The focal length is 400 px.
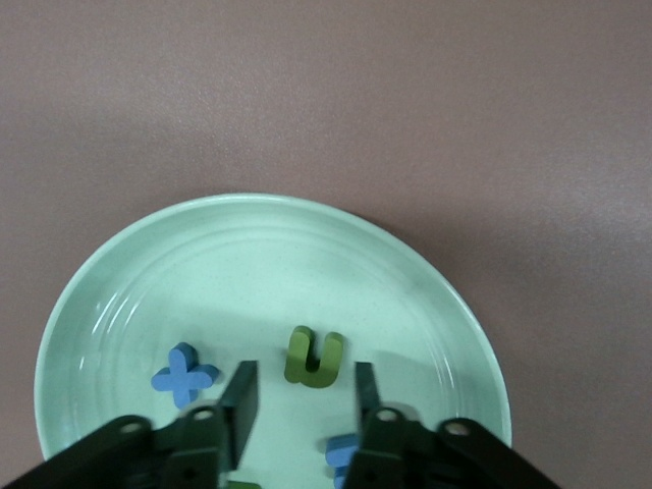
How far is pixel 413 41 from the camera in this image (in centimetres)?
15.6

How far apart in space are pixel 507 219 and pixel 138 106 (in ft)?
0.543

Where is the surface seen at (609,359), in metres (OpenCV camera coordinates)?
(0.122, 0.048, 0.170)

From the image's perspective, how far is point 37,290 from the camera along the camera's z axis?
19.0 centimetres

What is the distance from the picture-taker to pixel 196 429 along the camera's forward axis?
11.0 cm

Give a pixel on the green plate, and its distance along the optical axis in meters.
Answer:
[122,295], 0.174 meters

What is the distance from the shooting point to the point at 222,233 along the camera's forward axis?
16.7 cm

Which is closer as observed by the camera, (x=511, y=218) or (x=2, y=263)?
(x=511, y=218)

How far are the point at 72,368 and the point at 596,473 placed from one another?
24.1cm

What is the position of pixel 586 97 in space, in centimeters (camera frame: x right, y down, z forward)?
(10.1, -5.9, 15.3)

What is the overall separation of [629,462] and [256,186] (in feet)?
0.679

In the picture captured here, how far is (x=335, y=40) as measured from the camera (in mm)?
158

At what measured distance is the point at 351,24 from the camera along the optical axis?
0.157 metres

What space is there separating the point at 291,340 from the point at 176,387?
0.193ft

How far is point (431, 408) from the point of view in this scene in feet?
0.573

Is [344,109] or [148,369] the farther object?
[148,369]

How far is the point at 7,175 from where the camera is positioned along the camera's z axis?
0.595ft

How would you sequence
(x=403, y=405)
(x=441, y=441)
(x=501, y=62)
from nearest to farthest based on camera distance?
(x=441, y=441), (x=501, y=62), (x=403, y=405)
